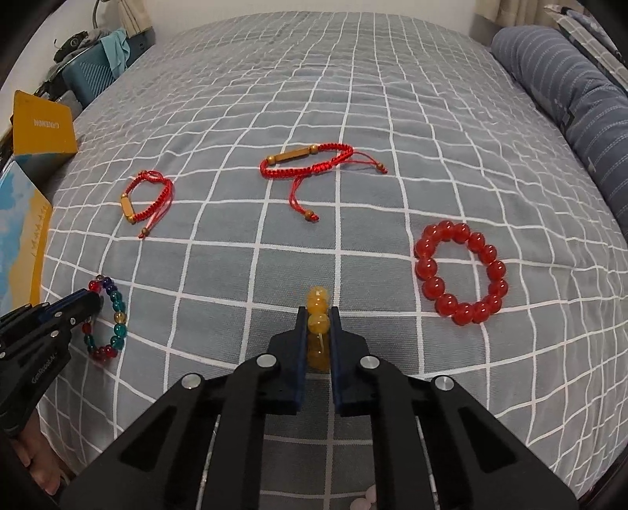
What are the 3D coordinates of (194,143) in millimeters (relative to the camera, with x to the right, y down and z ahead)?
(-134, -119, 211)

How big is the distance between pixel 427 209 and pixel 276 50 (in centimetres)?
53.9

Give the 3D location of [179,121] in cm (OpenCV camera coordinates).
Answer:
(-18.9, -18.0, 24.5)

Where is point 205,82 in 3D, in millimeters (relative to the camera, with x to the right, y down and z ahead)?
(-214, -320, 325)

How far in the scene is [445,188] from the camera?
17.4 cm

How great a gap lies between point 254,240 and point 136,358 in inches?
4.58

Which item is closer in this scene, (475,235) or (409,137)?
(475,235)

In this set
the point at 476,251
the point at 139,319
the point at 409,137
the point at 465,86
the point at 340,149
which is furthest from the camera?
the point at 465,86

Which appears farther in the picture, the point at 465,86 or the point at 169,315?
the point at 465,86

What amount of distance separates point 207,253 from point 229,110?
210mm

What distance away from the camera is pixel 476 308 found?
0.415ft

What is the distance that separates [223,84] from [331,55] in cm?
23.5

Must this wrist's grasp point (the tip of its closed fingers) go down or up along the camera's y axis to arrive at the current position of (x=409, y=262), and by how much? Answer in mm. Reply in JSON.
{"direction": "up", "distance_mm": 32}

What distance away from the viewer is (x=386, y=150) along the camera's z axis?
19.7 centimetres

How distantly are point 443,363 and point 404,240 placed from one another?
0.08m

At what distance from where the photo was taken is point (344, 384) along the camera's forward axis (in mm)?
66

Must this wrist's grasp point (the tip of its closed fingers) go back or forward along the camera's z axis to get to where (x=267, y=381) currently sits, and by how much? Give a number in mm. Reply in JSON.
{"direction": "back", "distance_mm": 63}

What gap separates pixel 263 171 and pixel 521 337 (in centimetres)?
22.4

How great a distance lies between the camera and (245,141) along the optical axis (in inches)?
8.14

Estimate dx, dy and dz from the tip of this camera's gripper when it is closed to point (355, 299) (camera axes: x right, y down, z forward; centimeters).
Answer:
(1.8, -1.2, 0.4)

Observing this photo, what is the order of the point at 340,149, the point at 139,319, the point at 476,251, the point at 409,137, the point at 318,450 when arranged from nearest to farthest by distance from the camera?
the point at 318,450 → the point at 139,319 → the point at 476,251 → the point at 340,149 → the point at 409,137

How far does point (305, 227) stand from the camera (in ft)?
0.50

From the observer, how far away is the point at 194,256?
14.5 cm

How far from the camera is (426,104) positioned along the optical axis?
269mm

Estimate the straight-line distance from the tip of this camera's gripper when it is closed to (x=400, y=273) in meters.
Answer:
0.06

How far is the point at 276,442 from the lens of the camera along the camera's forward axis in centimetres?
9.6
